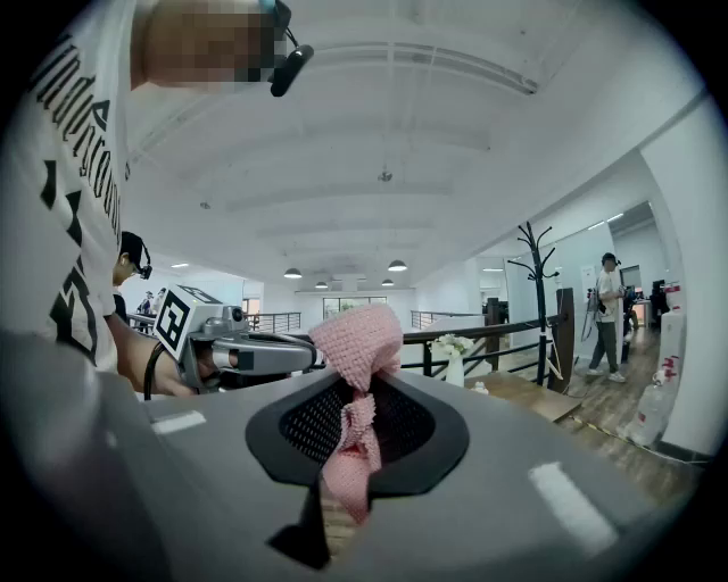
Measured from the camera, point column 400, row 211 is 13.8 ft away.
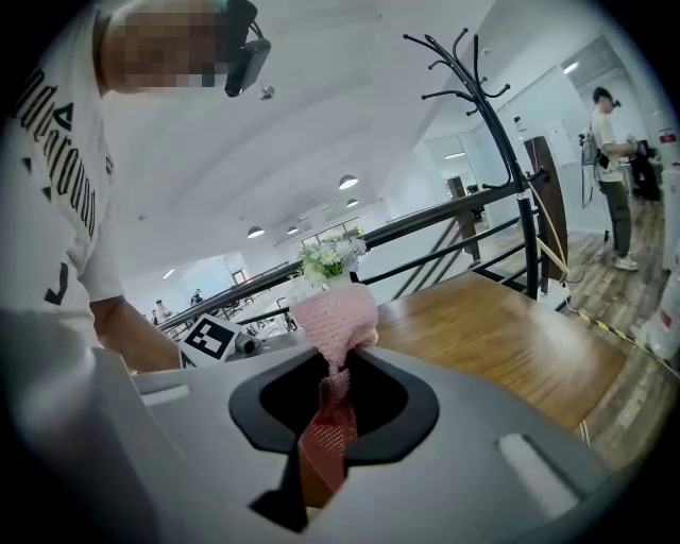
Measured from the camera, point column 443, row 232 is 6.9 ft away.
